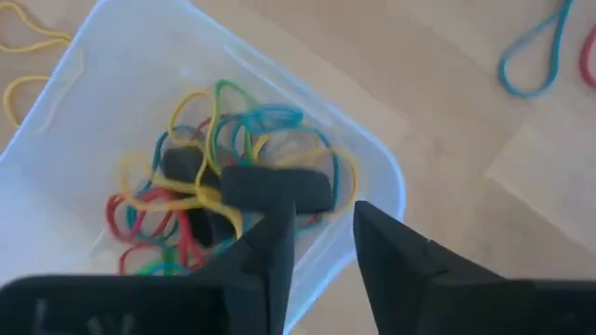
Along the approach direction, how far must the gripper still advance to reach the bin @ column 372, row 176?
Around 6.9 centimeters.
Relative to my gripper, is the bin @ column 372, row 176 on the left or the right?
Right.
